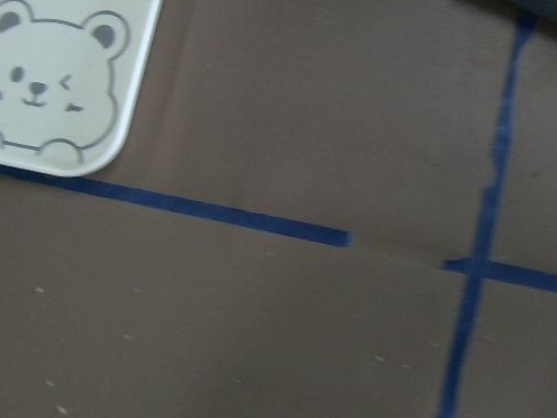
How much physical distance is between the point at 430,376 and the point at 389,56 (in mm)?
185

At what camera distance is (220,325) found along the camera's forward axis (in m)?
0.31

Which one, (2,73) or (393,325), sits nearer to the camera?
(393,325)

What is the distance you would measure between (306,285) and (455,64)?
0.16 metres

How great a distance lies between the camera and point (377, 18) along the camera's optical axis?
0.31 m

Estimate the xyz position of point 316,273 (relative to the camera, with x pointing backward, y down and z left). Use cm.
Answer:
(-30.5, 3.8, -2.2)

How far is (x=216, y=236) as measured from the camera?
0.32 meters

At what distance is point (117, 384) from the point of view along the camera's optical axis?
31.9cm

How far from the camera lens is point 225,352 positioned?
310mm

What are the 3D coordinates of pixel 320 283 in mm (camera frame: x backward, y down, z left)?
(-304, 43, -25)

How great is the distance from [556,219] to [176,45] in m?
0.25

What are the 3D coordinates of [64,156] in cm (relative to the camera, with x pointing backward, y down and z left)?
(-33.5, -3.4, 13.7)

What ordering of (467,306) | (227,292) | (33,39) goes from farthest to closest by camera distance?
(33,39), (227,292), (467,306)

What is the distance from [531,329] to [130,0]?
312mm

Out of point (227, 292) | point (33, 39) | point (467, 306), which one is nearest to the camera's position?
point (467, 306)

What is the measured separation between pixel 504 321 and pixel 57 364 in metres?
0.27

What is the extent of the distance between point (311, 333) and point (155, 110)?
0.17 metres

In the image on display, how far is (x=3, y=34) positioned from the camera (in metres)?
0.35

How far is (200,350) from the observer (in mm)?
312

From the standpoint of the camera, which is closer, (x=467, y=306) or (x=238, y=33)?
(x=467, y=306)

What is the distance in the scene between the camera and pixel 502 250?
28.7 cm

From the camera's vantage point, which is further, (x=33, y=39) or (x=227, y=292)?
(x=33, y=39)

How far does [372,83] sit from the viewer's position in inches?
12.17
